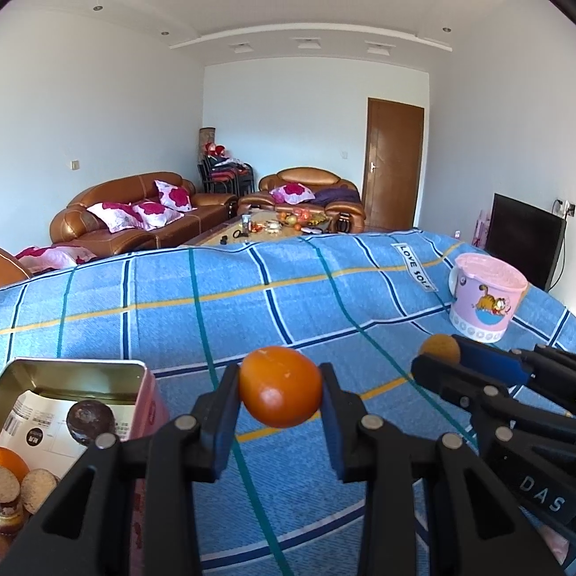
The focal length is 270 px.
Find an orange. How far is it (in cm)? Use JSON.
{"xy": [280, 383], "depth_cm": 9.9}
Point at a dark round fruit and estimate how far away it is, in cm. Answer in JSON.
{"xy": [91, 418], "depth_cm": 14.1}
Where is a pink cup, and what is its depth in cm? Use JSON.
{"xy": [487, 289], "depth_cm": 23.4}
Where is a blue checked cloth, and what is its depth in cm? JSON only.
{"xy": [342, 298], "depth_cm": 31.1}
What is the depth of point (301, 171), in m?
3.428
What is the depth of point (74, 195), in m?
1.839
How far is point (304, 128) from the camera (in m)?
3.389
